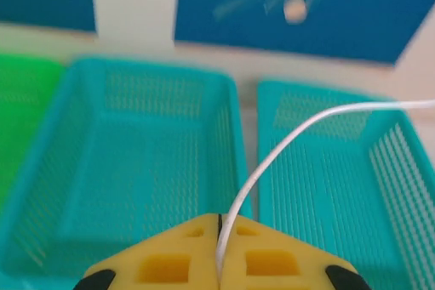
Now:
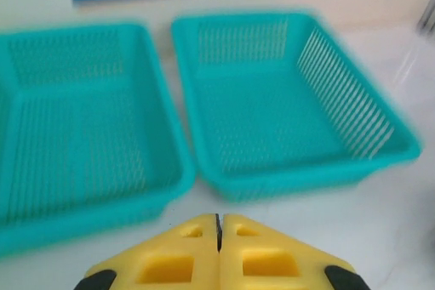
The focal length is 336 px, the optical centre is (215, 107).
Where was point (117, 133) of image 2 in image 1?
[181, 180]
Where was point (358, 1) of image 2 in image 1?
out of view
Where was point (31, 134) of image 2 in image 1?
[105, 159]
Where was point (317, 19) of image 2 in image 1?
[404, 116]
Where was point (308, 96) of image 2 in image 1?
[374, 190]
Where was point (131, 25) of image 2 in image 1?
[220, 77]
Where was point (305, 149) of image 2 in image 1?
[361, 250]
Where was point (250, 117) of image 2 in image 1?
[312, 198]
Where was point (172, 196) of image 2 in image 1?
hidden
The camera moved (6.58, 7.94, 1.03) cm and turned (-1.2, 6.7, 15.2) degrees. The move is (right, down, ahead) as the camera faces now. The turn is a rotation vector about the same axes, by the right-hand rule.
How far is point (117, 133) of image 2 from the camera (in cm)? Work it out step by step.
Match in image 1: (181, 180)
Lens distortion: small
Without the rotation = (181, 180) rotated by (1.2, -6.7, -15.2) degrees = (161, 185)
Shift in y = 185 - 133 = 52 px
Pixels from centre = 185 - 107 = 78 px
Depth = (focal length * move down - pixels from centre * move ahead) / shift = (336 * 7.94 - 78 * 1.03) / 52 = (2667.84 - 80.34) / 52 = 2587.5 / 52 = 49.8 cm
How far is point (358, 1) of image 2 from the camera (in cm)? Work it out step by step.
Match in image 1: out of view, so can't triangulate
Estimated depth: about 72.9 cm
